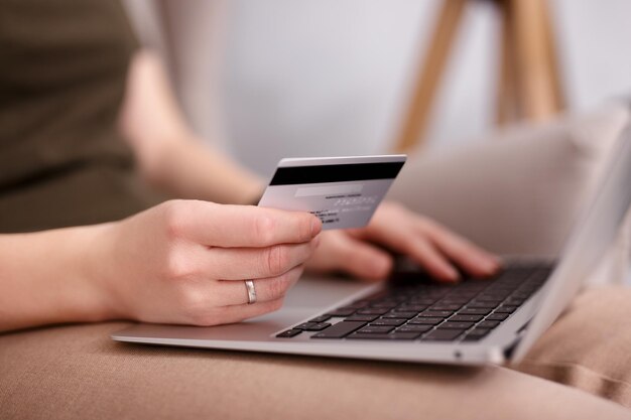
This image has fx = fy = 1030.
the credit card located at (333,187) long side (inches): 3
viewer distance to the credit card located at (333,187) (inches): 27
